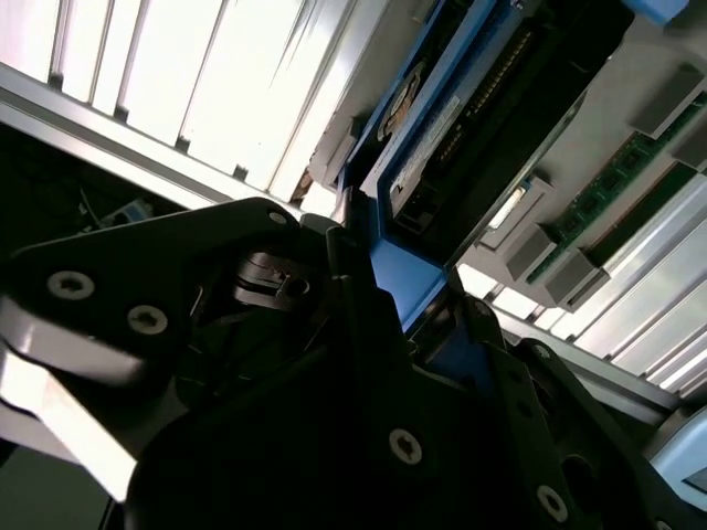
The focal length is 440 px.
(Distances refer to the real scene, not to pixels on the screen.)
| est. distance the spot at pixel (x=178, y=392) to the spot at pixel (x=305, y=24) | 9 in |
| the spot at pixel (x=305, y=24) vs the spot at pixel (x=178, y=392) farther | the spot at pixel (x=305, y=24) |
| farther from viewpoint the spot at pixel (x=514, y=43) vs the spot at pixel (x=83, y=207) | the spot at pixel (x=83, y=207) |
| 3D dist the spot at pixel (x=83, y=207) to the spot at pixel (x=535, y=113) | 53 in |
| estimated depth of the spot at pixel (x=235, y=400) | 3 in |
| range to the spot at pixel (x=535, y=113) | 5 in |
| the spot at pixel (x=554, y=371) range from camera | 4 in |
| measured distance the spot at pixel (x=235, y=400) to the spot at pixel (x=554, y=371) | 3 in |
